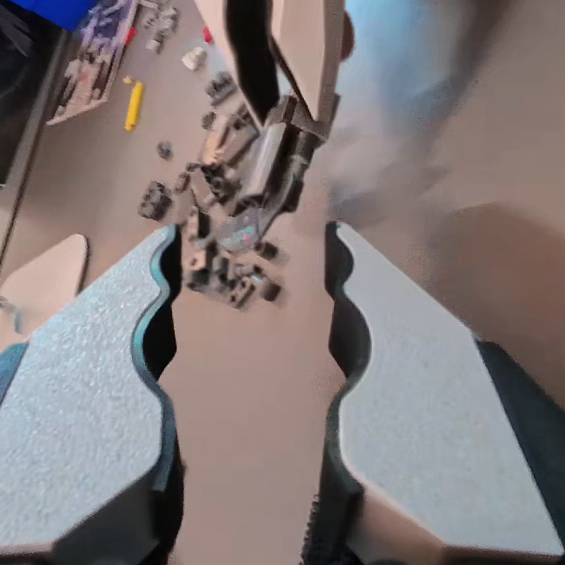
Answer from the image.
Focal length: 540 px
1. what is distance of the assembly located at (268,157) to the camera
[a] 16.0 cm
[b] 7.4 cm
[a] 16.0 cm
2. Can you estimate how far the assembly located at (268,157) is from the spot at pixel (187,351)?
[a] 22.3 cm
[b] 7.0 cm
[c] 39.8 cm
[d] 12.5 cm
[d] 12.5 cm
3. Determine whether the spot at pixel (409,178) is positioned farther from the camera than the spot at pixel (460,280).
[a] No
[b] Yes
[b] Yes
4. Find how much deeper the spot at pixel (25,169) is than the spot at pixel (422,325) in this image.
[a] 5.0 cm
[b] 22.8 cm
[c] 10.6 cm
[d] 48.8 cm
[d] 48.8 cm
5. What distance is there between the spot at pixel (122,55) and the spot at pixel (460,280)?
[a] 26.1 cm
[b] 42.3 cm
[b] 42.3 cm
6. Depth check: which is nearer the camera, the spot at pixel (122,55) or the spot at pixel (187,351)?
[a] the spot at pixel (187,351)
[b] the spot at pixel (122,55)
[a] the spot at pixel (187,351)
7. From the camera, how far is the spot at pixel (101,477)?
[a] 6.9 cm
[b] 10.5 cm
[a] 6.9 cm
